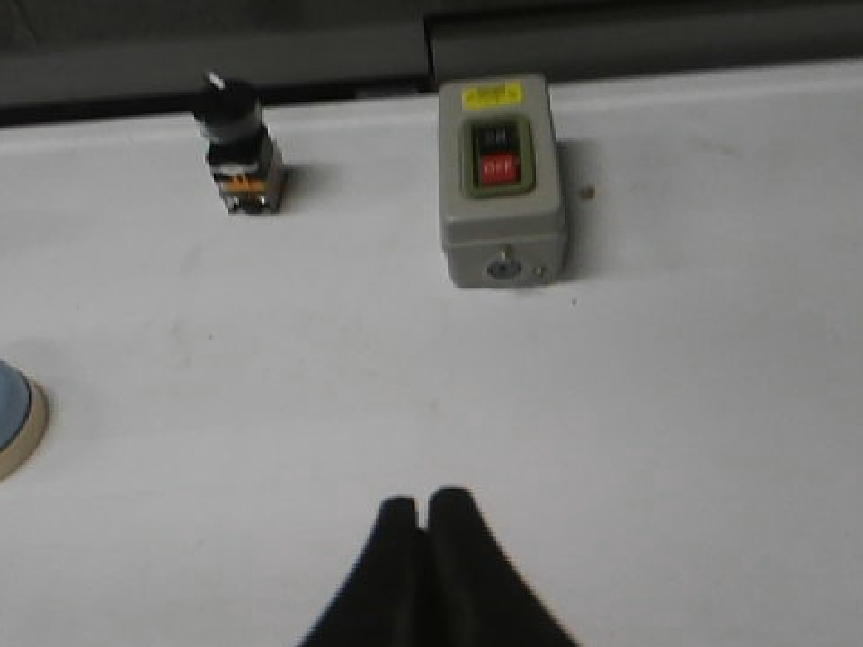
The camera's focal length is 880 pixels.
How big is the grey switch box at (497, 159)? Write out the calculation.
Real size ≈ 10.9 cm
Opposite edges: (490, 79), (508, 285)
Size in the image = √((508 − 490)² + (285 − 79)²) = 207 px
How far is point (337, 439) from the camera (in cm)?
39.9
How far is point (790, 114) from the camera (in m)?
0.496
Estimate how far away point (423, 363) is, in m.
0.419
